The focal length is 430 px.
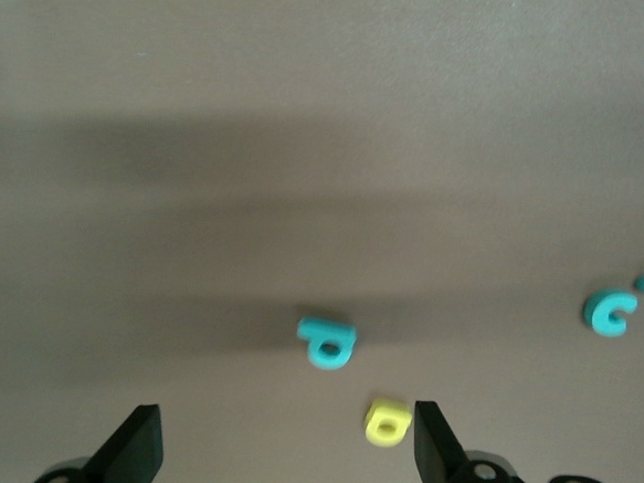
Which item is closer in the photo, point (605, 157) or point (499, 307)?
point (605, 157)

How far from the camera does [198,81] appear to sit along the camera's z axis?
0.190m

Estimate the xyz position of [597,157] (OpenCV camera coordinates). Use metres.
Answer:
(0.131, -0.040, 0.204)

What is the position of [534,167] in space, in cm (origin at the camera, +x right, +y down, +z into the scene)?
(10.1, -3.5, 20.5)

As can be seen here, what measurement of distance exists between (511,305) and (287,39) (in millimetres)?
176

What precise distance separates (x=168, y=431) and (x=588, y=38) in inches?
11.96

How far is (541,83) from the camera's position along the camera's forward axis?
0.192 meters

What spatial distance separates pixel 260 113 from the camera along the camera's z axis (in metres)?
0.195

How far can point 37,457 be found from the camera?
268 millimetres

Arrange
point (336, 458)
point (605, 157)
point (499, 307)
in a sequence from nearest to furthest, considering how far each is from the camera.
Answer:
point (605, 157), point (499, 307), point (336, 458)

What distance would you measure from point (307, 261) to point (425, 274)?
0.062 m

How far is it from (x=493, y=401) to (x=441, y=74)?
18.9cm

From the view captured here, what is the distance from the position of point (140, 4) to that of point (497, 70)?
15.5 cm

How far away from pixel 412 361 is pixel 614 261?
0.389ft

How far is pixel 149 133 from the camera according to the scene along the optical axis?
197mm

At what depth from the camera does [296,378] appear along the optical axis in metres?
0.248

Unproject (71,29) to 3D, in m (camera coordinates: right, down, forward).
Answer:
(-0.107, -0.091, 0.182)

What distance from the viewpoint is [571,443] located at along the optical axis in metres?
0.268

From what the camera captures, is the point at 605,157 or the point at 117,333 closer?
the point at 605,157

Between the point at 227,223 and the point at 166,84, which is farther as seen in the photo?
the point at 227,223

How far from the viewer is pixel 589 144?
20.1cm

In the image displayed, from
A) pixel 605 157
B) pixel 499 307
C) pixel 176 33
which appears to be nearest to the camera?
pixel 176 33

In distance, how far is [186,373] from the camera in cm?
24.6
